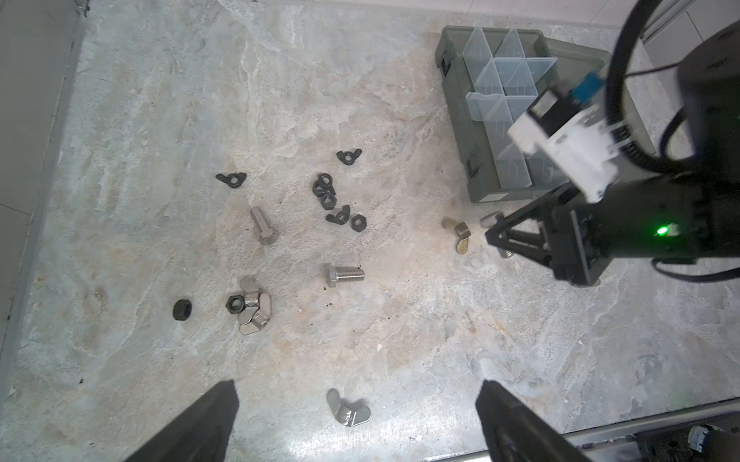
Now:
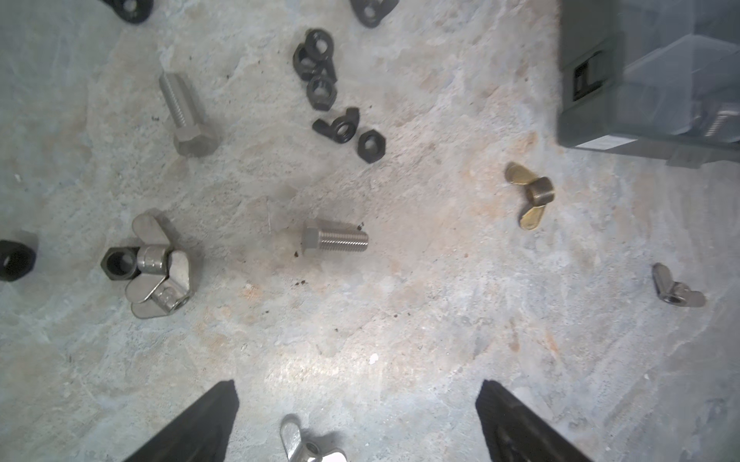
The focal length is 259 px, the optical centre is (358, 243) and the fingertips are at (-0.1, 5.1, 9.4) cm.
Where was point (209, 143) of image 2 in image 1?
[275, 236]
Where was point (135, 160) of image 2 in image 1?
[238, 251]
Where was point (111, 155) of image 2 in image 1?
[227, 250]
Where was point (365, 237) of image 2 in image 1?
[363, 272]
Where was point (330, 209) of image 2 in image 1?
[341, 260]
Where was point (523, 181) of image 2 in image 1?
[452, 226]
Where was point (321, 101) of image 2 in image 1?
[328, 205]
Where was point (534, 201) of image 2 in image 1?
[460, 236]
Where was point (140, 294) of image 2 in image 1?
[246, 319]
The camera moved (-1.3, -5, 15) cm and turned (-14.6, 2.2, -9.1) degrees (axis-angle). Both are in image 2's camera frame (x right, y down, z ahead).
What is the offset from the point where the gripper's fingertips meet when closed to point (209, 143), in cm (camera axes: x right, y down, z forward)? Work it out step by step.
Same point in image 1: (275, 236)
Lens distortion: small
Corrected for the turn = (275, 236) rotated by (14.6, -2.2, 9.1) degrees = (267, 153)
Disparity in x = 267 - 209 = 58 px
Pixels from centre = 267 - 358 = -91 px
Depth = (focal length × move right - pixels from centre × move ahead) / disparity = (259 × (-1.3) - (-91) × 15) / 58 = (-336.7 - (-1365)) / 58 = 1028.3 / 58 = 17.7 cm
Right of the camera ≈ -10.3 cm
Down from the camera ≈ -6.4 cm
From the fingertips = (right, down, depth) - fingertips = (-10.3, -6.4, 17.7) - (-0.1, 5.1, 9.4) = (-10.2, -11.5, 8.3) cm
Would the fingertips close on that exact spot? no
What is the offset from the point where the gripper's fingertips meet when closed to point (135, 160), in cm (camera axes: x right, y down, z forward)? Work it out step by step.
Same point in image 1: (238, 251)
Lens distortion: small
Corrected for the turn = (238, 251) rotated by (14.6, -2.2, 9.1) degrees = (227, 162)
Disparity in x = 227 - 135 = 92 px
Pixels from centre = 227 - 358 = -131 px
Depth = (focal length × move right - pixels from centre × move ahead) / disparity = (259 × (-1.3) - (-131) × 15) / 92 = (-336.7 - (-1965)) / 92 = 1628.3 / 92 = 17.7 cm
Right of the camera ≈ -15.3 cm
Down from the camera ≈ -5.4 cm
From the fingertips = (right, down, depth) - fingertips = (-15.3, -5.4, 17.7) - (-0.1, 5.1, 9.4) = (-15.2, -10.5, 8.3) cm
Would the fingertips close on that exact spot? no
